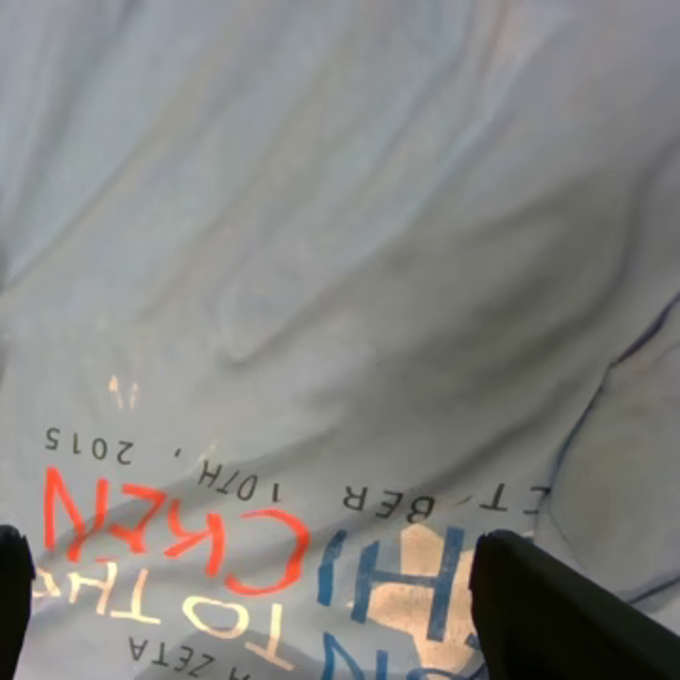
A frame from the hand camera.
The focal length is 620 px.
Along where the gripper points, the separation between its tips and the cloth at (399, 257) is 8.0 in.
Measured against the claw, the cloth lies right.
